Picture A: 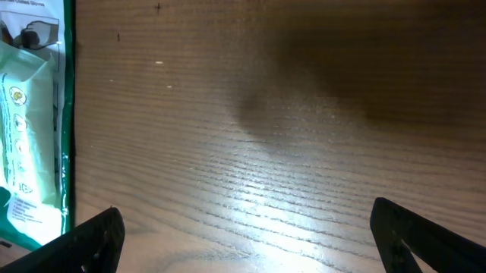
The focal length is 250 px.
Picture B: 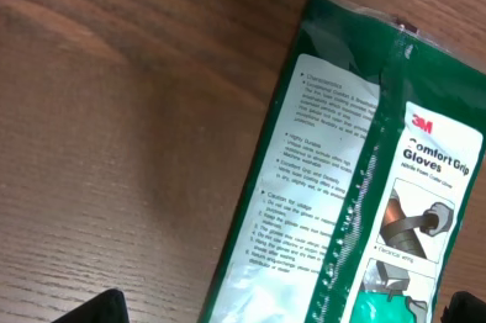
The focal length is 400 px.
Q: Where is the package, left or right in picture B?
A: right
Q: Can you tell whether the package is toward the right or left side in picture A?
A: left
